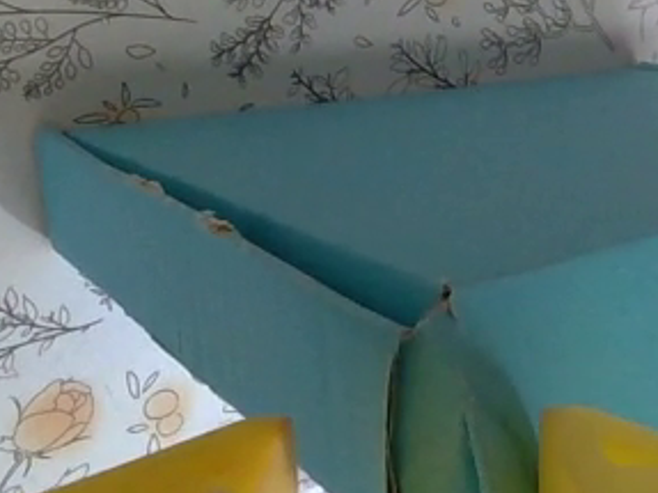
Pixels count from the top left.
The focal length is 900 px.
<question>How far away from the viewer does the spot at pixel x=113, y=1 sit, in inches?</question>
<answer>7.7 inches</answer>
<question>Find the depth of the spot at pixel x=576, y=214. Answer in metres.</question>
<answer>0.126 metres</answer>
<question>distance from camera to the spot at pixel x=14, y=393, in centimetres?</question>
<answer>21.1 centimetres</answer>
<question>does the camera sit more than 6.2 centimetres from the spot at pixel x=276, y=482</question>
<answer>Yes</answer>
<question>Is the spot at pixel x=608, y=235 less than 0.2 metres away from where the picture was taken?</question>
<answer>Yes</answer>
